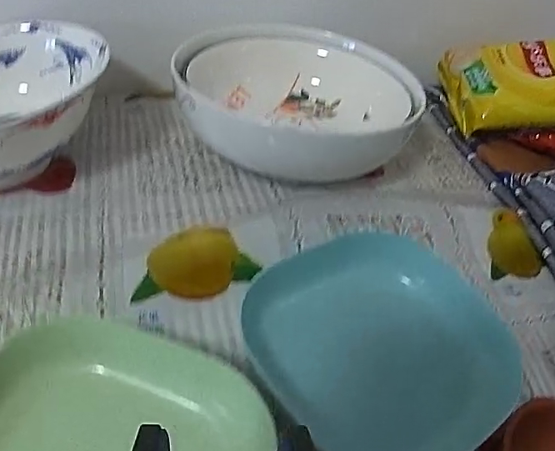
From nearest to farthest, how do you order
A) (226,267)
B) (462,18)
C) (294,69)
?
1. (226,267)
2. (294,69)
3. (462,18)

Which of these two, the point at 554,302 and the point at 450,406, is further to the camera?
the point at 554,302

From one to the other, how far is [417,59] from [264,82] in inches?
7.42

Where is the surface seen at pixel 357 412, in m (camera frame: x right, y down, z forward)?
(0.042, 0.093, 0.246)

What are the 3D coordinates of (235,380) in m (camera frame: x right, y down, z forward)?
(-0.018, 0.067, 0.216)

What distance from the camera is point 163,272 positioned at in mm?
290

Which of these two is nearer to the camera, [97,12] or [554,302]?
[554,302]

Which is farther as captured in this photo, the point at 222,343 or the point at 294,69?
the point at 294,69

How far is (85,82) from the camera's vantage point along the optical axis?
0.31 meters

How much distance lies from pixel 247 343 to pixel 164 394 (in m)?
0.05

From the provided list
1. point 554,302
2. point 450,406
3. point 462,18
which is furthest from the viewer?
point 462,18

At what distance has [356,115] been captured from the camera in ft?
1.43

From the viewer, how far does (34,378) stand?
0.22 metres

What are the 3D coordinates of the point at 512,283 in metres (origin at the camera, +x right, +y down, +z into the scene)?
(0.172, 0.036, 0.346)

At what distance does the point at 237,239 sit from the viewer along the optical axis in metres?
0.32

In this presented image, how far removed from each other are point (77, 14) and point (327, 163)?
259 millimetres

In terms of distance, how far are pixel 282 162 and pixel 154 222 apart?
0.305ft

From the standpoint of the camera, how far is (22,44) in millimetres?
380

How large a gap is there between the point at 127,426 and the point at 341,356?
119 mm

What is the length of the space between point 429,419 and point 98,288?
198 mm

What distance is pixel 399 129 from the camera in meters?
0.34

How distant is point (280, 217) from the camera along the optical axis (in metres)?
0.35

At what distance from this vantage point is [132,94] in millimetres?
458
